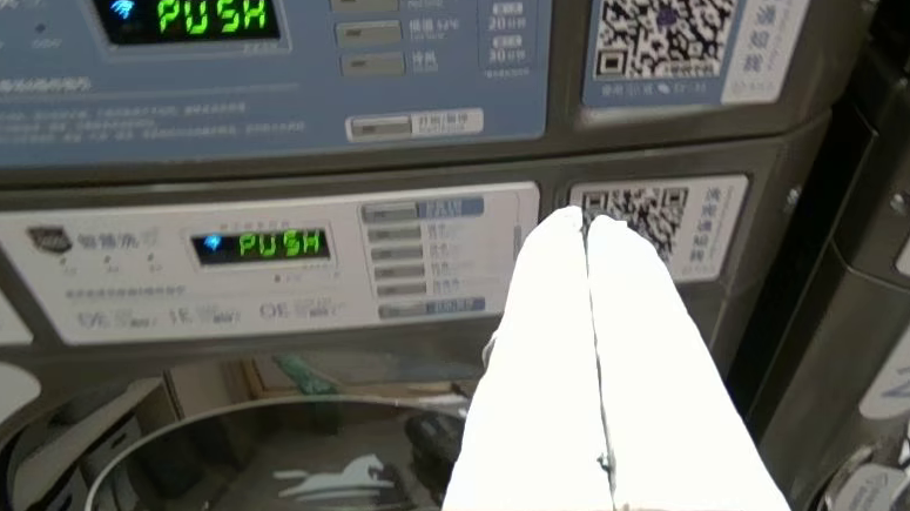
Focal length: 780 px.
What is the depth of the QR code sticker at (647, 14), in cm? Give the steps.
Actual span ≈ 6.1 cm
Opposite edges: (601, 14), (734, 14)
Span in pixels = 734 − 601 = 133 px
Depth = focal length × actual span / span in pixels = 780 × 6.1 / 133 = 35.8 cm
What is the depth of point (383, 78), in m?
0.34
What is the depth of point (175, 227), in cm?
40.2
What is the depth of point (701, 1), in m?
0.34
